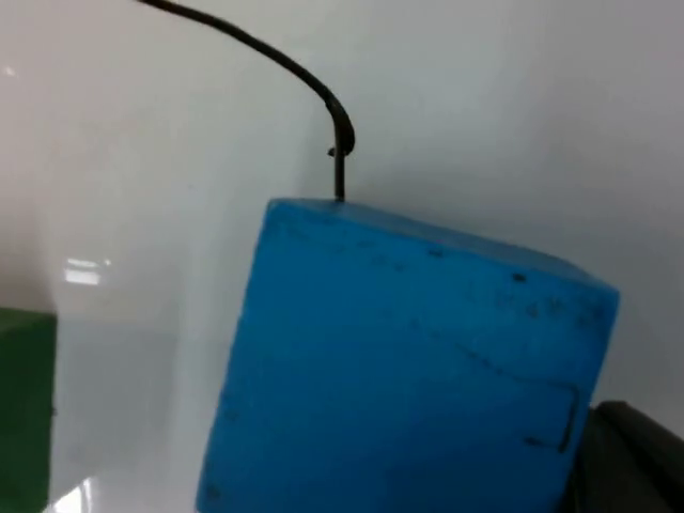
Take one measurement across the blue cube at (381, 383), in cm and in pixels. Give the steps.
Actual size ~ 5.1 cm
Opposite edges: (232, 347), (582, 433)
Size in pixels = sqrt((582 - 232)**2 + (433 - 347)**2) = 360 px
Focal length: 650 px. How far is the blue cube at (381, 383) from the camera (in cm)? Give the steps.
Distance = focal length * actual size / size in pixels = 650 * 5.1 / 360 = 9.2 cm
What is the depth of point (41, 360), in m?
0.151
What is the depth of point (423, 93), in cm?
13.7
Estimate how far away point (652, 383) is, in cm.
13.4
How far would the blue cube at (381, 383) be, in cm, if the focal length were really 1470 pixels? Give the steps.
Distance = focal length * actual size / size in pixels = 1470 * 5.1 / 360 = 20.8 cm
